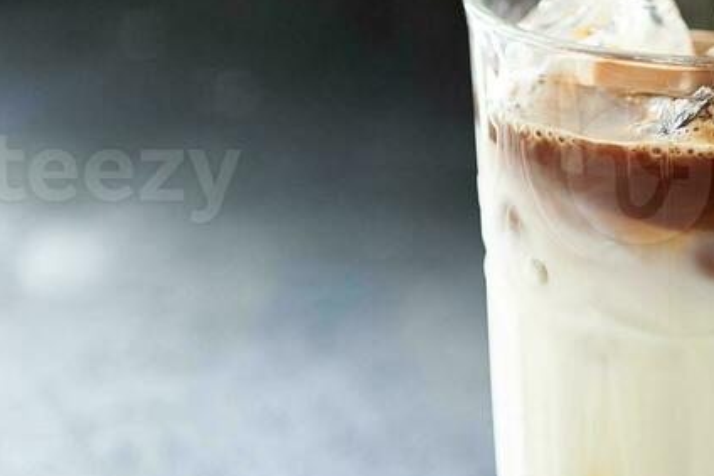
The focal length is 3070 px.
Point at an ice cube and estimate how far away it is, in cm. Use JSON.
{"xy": [613, 14], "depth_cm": 51.1}
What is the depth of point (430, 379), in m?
0.64
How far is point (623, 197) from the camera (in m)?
0.48
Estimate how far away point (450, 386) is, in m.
0.64
